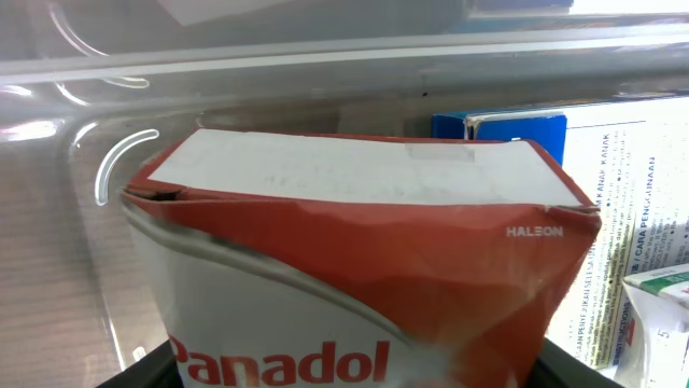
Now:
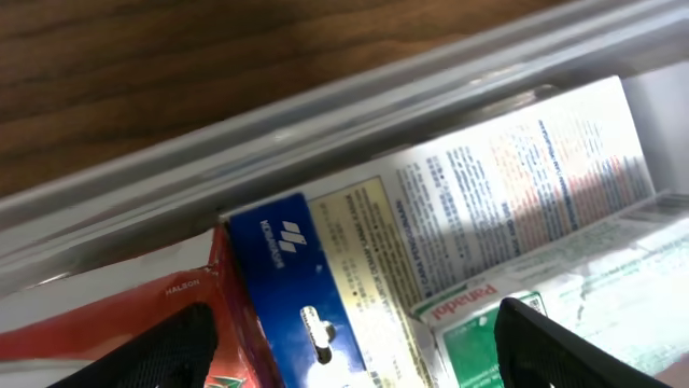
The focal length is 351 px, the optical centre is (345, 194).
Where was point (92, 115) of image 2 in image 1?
out of view
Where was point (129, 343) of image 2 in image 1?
on the gripper
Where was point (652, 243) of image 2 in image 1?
out of view
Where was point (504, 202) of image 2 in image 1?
out of view
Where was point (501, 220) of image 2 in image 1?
out of view
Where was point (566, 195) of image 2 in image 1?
out of view
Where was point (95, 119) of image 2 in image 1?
out of view
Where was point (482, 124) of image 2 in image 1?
out of view
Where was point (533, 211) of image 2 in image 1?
out of view
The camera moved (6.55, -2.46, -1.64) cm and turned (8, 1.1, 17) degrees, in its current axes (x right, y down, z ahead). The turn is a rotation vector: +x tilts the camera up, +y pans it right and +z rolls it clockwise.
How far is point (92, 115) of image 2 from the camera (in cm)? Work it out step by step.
Match in image 1: out of view, so can't triangulate
Estimated depth ~ 13.3 cm
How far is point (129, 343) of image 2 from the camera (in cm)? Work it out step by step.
Match in image 1: it moves with the camera, so can't triangulate
Estimated depth ~ 6.8 cm
